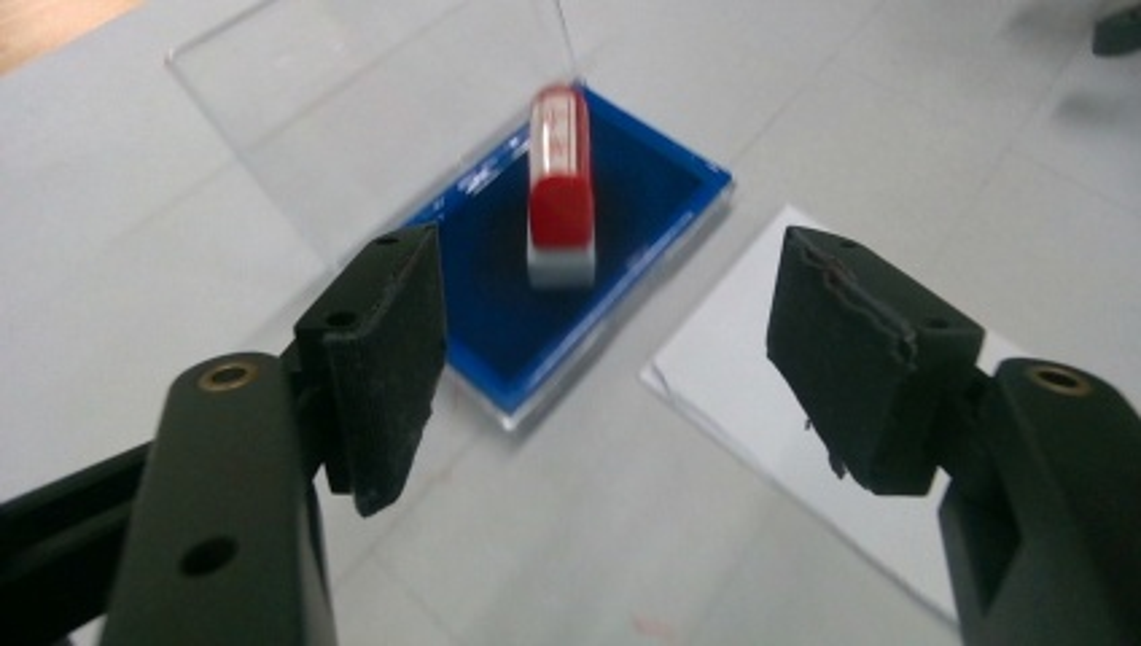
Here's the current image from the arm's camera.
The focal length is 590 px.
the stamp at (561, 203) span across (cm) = 2.1
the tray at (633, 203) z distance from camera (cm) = 23.1
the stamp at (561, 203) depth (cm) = 18.3
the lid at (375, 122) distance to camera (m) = 0.241
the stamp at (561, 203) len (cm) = 6.8
